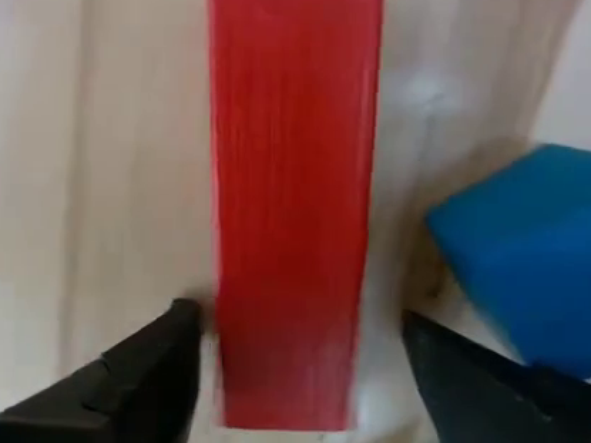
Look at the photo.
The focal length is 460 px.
Please state the horizontal and vertical adjustment that aligns the gripper's axis with the blue cube. Answer in a sentence. Relative to where the gripper currently aims, the blue cube lies 0.040 meters right and 0.028 meters up.
What is the up/down distance the TCP must travel in the tool frame to align with the red bar? Answer in a sentence. In the gripper's frame, the red bar sits relative to its pointing line, up or down, at 0.035 meters up.
Where is the red bar left-right relative to the gripper fingers, and how far? Answer in a sentence. Laterally, the red bar lies away from the gripper tips by 0.004 meters left.
